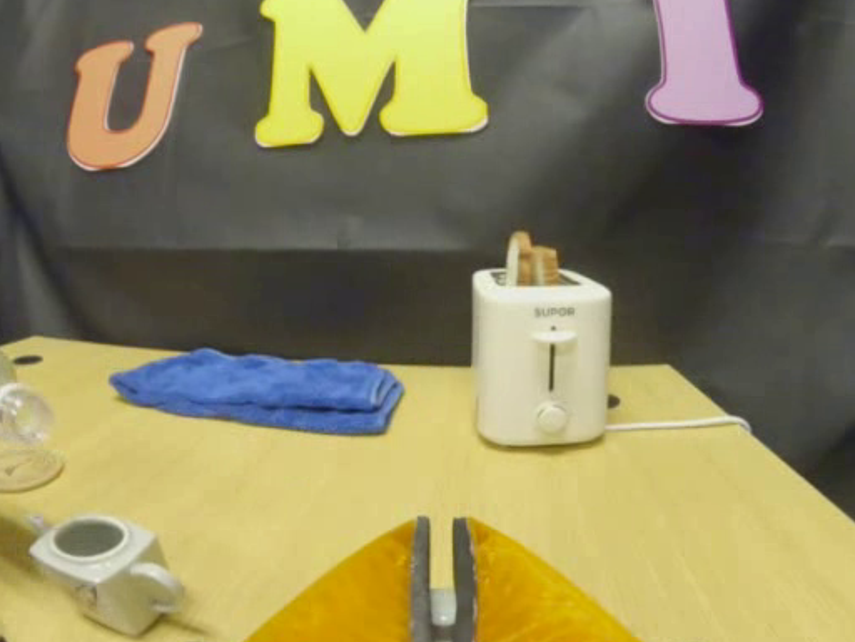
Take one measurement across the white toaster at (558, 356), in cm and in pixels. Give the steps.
Actual size ≈ 12.3 cm
Opposite edges: (473, 356), (608, 356)
Size in the image = 608 − 473 = 135 px
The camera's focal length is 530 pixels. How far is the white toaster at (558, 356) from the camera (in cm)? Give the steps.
Distance = focal length × actual size ÷ size in the image = 530 × 12.3 ÷ 135 = 48.3 cm
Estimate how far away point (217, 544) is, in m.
0.298
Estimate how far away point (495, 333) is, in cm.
47.0
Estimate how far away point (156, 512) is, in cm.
32.6
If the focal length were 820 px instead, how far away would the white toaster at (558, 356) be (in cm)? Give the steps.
Distance = focal length × actual size ÷ size in the image = 820 × 12.3 ÷ 135 = 74.7 cm
